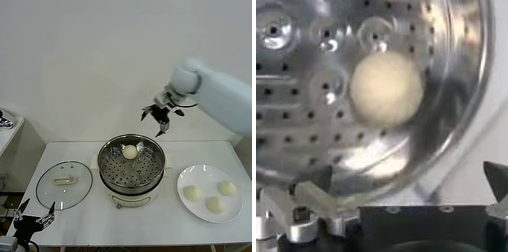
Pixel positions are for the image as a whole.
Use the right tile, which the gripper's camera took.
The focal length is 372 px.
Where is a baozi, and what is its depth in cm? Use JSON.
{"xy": [386, 87], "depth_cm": 35.8}
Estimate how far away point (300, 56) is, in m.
0.359
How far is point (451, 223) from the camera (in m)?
0.153
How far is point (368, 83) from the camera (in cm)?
36.5
